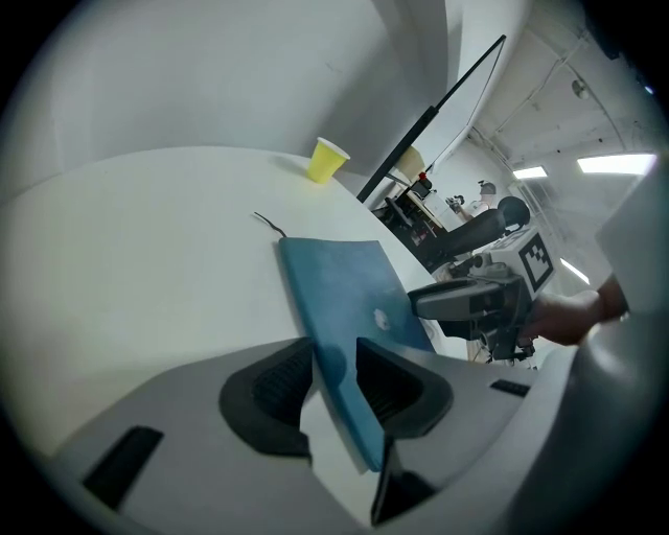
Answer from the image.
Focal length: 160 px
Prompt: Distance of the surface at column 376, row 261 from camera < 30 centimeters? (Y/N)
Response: Y

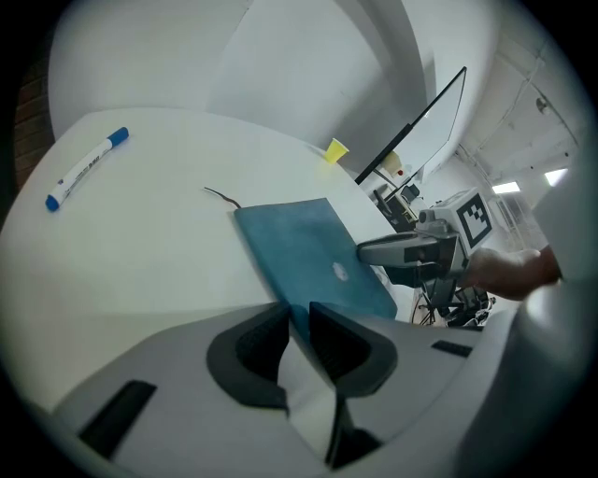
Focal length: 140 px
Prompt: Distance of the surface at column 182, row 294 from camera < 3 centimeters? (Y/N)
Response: N

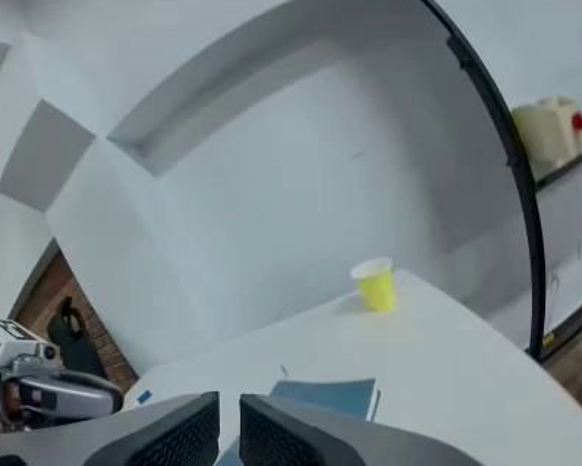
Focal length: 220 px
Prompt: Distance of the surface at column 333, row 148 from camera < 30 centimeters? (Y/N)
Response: N

